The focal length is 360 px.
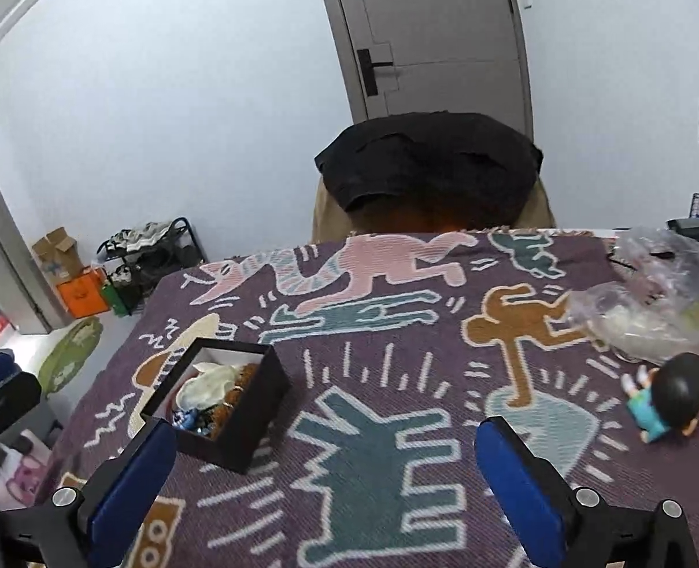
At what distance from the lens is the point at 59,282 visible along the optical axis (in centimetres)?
200.9

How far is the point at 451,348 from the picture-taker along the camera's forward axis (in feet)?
1.213

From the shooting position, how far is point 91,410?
35.9 cm

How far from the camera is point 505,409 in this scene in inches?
11.49

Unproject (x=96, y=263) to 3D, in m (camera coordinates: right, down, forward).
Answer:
(-1.552, -0.167, 1.798)

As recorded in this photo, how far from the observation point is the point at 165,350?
453mm

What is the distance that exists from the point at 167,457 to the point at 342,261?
1.509ft

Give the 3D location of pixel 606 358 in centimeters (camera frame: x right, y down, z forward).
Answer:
(28.1, 7.1, 30.7)

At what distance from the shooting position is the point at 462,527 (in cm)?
21.0

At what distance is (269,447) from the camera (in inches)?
11.94

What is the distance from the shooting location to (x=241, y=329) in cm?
46.5

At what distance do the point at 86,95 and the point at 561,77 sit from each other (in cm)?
238.3

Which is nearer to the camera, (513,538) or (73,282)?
(513,538)

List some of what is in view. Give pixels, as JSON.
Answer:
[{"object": "doll", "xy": [672, 395]}]

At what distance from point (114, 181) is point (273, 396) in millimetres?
2086

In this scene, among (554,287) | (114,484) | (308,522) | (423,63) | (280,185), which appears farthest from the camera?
(280,185)

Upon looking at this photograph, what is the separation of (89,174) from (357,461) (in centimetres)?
233.1

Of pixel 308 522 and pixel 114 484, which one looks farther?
pixel 308 522
